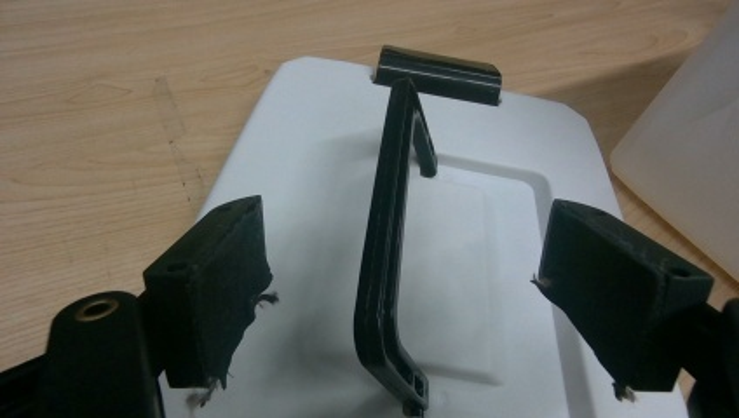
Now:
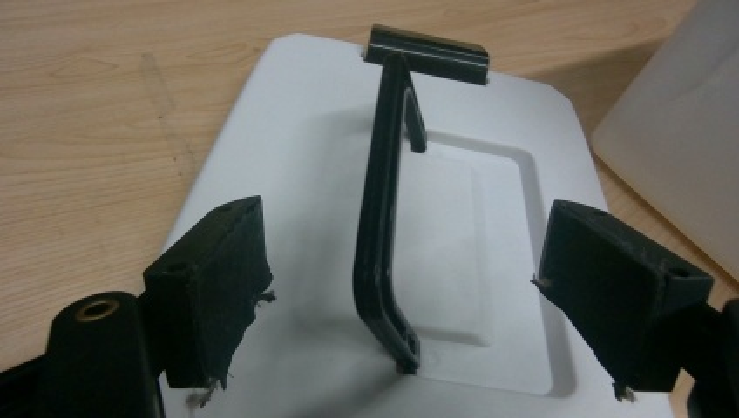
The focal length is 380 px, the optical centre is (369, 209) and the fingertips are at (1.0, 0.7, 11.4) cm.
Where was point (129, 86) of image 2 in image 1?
[142, 110]
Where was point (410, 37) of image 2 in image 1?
[420, 58]
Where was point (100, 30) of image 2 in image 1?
[116, 56]
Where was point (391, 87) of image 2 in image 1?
[399, 109]
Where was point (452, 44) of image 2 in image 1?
[463, 64]
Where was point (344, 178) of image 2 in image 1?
[350, 206]
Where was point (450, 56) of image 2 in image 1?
[462, 77]
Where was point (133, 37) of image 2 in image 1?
[148, 62]
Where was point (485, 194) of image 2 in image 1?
[498, 220]
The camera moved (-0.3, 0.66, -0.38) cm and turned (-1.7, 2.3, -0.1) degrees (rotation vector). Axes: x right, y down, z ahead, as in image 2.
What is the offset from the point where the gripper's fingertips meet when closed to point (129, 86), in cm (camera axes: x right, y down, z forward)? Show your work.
Same point in image 1: (142, 110)
Lens distortion: small
Without the rotation = (142, 110) rotated by (1.7, -2.3, 0.1) degrees = (119, 95)
Shift in x = 119 - 129 = -10 px
Pixels from centre = 119 - 369 = -250 px
Depth = (focal length * move right - pixels from centre * move ahead) / shift = (380 * (-0.3) - (-250) * (-0.38)) / (-10) = (-114 - 95) / (-10) = -209 / (-10) = 20.9 cm
Right of the camera ~ -13.4 cm
Down from the camera ~ -6.9 cm
Offset = (right, down, depth) - fingertips = (-13.4, -6.9, 20.9) - (1.0, 0.7, 11.4) = (-14.4, -7.6, 9.5) cm
Between the fingers? no
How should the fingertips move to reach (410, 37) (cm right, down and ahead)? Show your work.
Same point in image 1: (420, 58)
Lens distortion: small
Without the rotation = (420, 58) rotated by (1.7, -2.3, 0.1) degrees = (405, 46)
Shift in y = 46 - 37 = 9 px, too small to triangulate
Estimated depth ~ 20.8 cm
Right of the camera = (x - centre x) * depth / focal length = (410 - 369) * 20.8 / 380 = 2.2 cm
Down from the camera = (y - centre y) * depth / focal length = (37 - 209) * 20.8 / 380 = -9.4 cm
Offset = (right, down, depth) - fingertips = (2.2, -9.4, 20.8) - (1.0, 0.7, 11.4) = (1.2, -10.1, 9.4) cm
Between the fingers? no
